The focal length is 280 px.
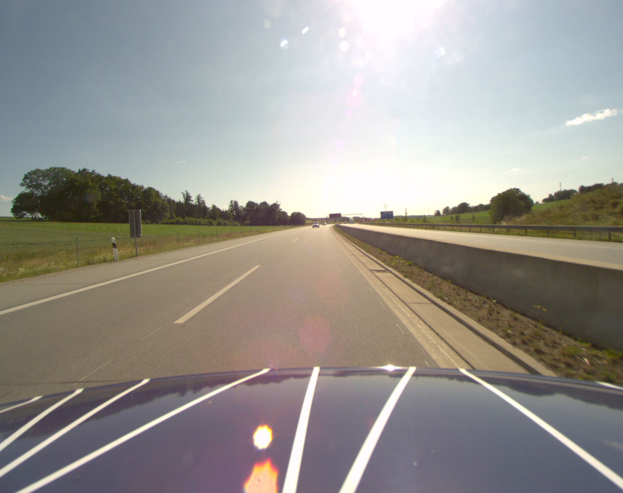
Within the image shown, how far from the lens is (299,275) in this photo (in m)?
9.05

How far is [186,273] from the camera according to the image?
10.0m

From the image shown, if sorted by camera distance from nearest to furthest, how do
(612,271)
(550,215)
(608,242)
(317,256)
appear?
(612,271) < (317,256) < (608,242) < (550,215)

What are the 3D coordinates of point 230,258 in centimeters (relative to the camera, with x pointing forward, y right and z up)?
(1385, -393, -55)

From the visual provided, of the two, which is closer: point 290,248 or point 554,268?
point 554,268

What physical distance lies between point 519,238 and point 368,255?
42.9 ft

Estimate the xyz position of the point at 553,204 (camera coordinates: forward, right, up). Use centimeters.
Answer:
(2672, 2340, 405)

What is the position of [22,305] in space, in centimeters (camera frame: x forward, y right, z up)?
(662, -650, -128)

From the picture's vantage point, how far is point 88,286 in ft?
27.3

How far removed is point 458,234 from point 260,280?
2274 centimetres

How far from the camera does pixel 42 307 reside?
20.7ft

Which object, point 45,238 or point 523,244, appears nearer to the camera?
point 523,244

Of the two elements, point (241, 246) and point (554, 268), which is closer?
point (554, 268)

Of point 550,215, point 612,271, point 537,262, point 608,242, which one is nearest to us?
point 612,271

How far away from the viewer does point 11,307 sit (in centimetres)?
638

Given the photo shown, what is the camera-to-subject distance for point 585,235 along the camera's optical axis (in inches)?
627

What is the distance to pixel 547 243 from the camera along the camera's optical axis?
15.1 metres

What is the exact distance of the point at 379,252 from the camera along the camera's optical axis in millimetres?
13007

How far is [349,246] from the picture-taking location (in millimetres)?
18400

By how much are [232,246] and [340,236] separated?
13.2m

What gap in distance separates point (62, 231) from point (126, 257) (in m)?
60.4

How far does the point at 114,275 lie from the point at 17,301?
10.8ft

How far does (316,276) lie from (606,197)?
26.8 m
